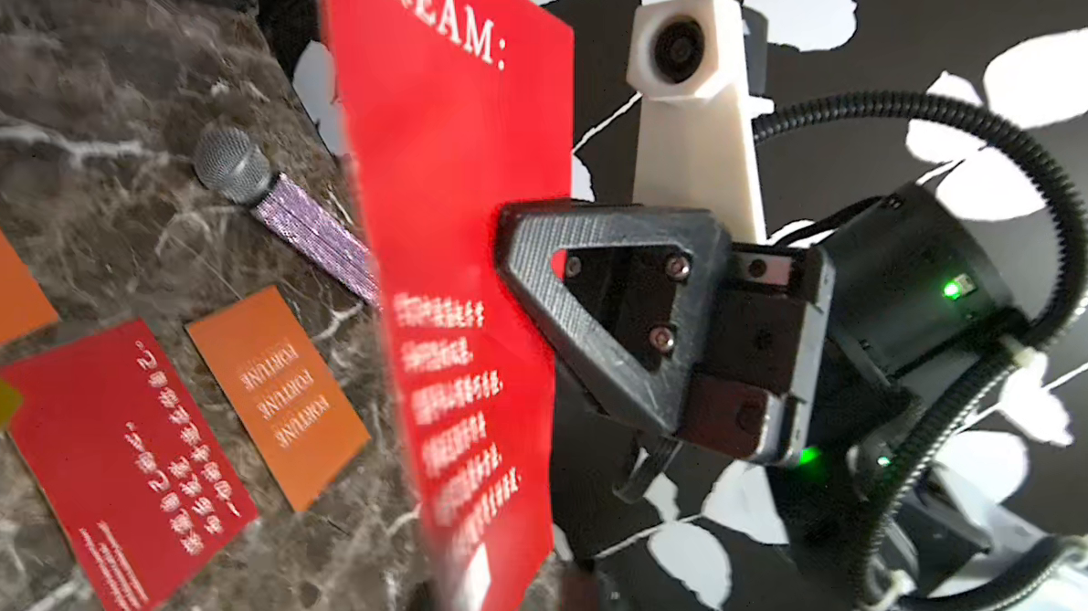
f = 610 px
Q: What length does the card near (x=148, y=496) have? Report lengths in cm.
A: 13.9 centimeters
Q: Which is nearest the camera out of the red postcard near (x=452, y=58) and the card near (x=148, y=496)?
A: The red postcard
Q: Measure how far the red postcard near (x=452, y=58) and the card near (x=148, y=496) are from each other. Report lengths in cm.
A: 33.1 centimeters
